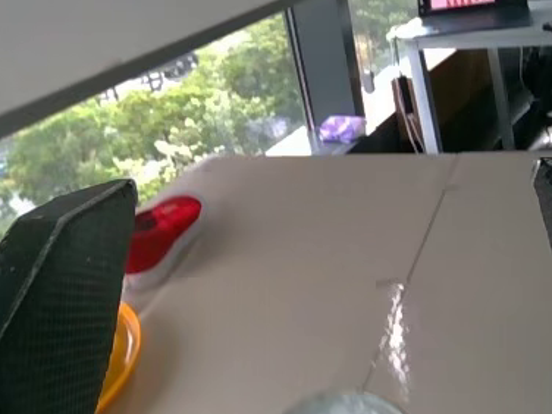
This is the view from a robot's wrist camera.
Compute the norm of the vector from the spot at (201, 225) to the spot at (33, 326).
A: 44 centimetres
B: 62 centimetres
B
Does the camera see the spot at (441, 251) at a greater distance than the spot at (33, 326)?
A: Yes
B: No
A
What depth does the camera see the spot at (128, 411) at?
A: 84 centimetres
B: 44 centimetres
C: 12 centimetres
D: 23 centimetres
B
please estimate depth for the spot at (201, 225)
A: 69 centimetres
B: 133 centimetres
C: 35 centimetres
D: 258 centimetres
A
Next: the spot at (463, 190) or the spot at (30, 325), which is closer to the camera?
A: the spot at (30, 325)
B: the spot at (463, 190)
A
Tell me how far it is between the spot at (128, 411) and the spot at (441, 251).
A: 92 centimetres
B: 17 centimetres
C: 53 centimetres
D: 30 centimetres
D
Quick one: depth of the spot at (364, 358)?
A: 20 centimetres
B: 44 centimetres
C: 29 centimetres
B
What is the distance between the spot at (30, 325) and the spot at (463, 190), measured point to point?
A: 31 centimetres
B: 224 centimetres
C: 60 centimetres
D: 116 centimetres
C
